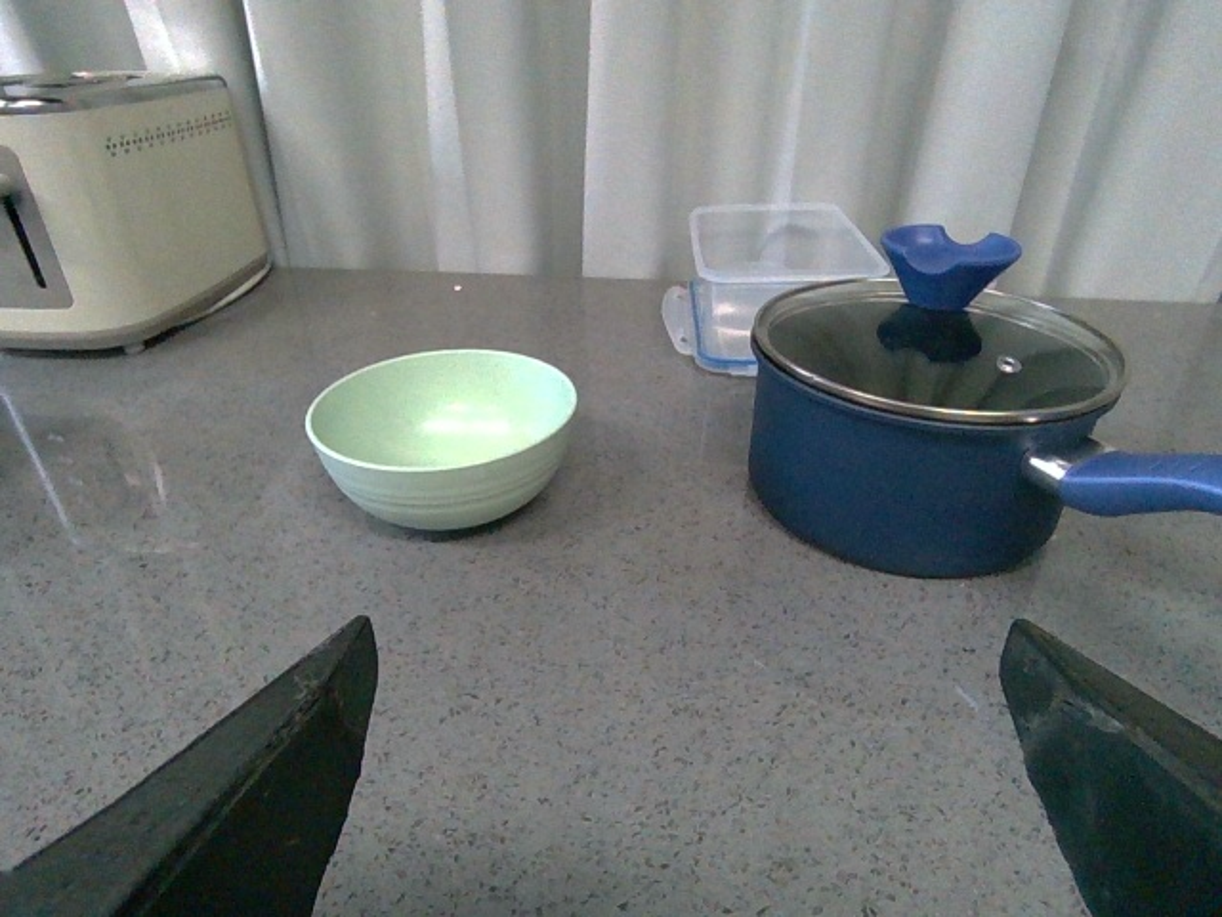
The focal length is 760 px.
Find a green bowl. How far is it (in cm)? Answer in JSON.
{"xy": [440, 436], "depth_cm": 42.8}
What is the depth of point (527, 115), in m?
0.67
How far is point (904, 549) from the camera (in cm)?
33.4
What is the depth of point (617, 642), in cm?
30.9
